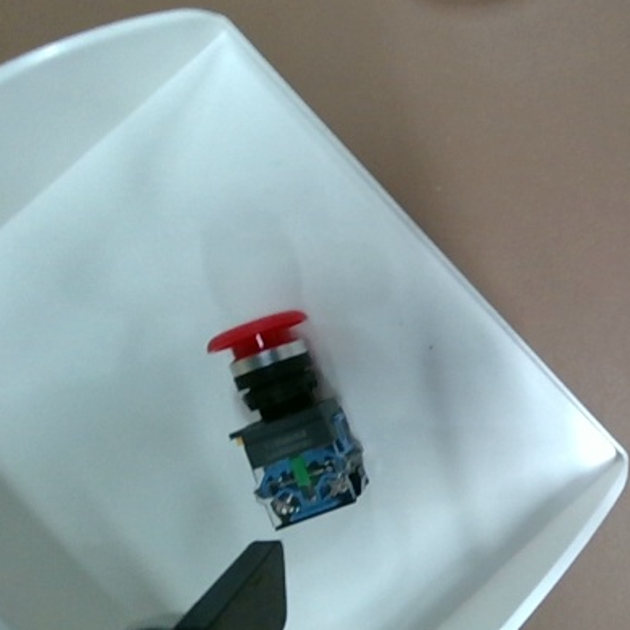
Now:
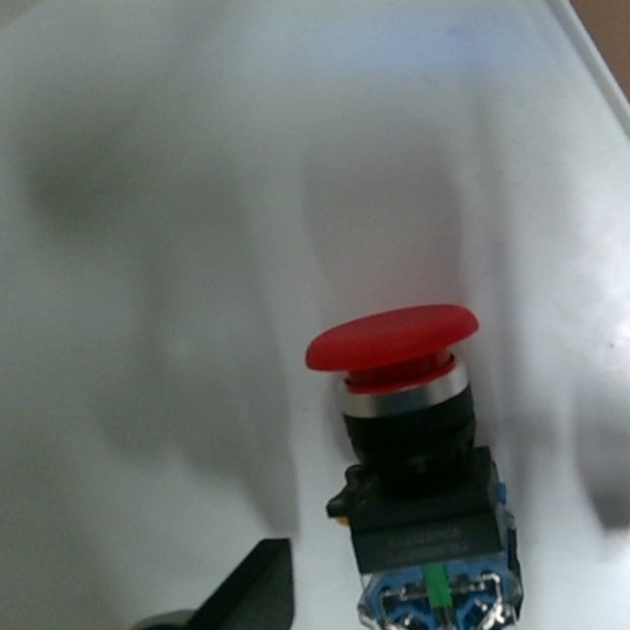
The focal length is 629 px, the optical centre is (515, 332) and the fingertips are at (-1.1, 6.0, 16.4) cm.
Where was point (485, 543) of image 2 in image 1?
[321, 438]
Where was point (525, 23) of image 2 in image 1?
[317, 152]
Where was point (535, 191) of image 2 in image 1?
[339, 241]
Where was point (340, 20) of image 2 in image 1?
[213, 168]
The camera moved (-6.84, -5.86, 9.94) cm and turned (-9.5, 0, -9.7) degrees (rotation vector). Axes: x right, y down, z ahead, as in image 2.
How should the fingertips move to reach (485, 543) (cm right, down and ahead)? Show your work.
Match in image 1: (321, 438)
Lens distortion: small
Corrected for the turn = (321, 438) rotated by (9.5, 0, 9.7) degrees = (317, 299)
Disparity in y = 299 − 543 = -244 px
Pixels from centre = 299 − 332 = -33 px
Depth = (focal length × move down − pixels from centre × move ahead) / disparity = (629 × (-5.86) − (-33) × 9.94) / (-244) = (-3685.94 − (-328.02)) / (-244) = -3357.92 / (-244) = 13.8 cm
Right of the camera = (x − centre x) × depth / focal length = (485 − 515) × 13.8 / 629 = -0.7 cm
Down from the camera = (y − centre y) × depth / focal length = (543 − 332) × 13.8 / 629 = 4.6 cm
From the fingertips = (right, down, depth) − fingertips = (-0.7, 4.6, 13.8) − (-1.1, 6.0, 16.4) = (0.4, -1.4, -2.6) cm
Would closing now pinch that exact spot? maybe
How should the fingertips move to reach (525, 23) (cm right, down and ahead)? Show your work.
Match in image 1: (317, 152)
Lens distortion: small
Corrected for the turn = (317, 152) rotated by (9.5, 0, 9.7) degrees = (348, -1)
Disparity in x = 348 − 525 = -177 px
Pixels from centre = 348 − 515 = -167 px
Depth = (focal length × move right − pixels from centre × move ahead) / disparity = (629 × (-6.84) − (-167) × 9.94) / (-177) = (-4302.36 − (-1659.98)) / (-177) = -2642.38 / (-177) = 14.9 cm
Right of the camera = (x − centre x) × depth / focal length = (525 − 515) × 14.9 / 629 = 0.2 cm
Down from the camera = (y − centre y) × depth / focal length = (23 − 332) × 14.9 / 629 = -7.3 cm
From the fingertips = (right, down, depth) − fingertips = (0.2, -7.3, 14.9) − (-1.1, 6.0, 16.4) = (1.3, -13.3, -1.5) cm
Would closing now pinch that exact spot? no
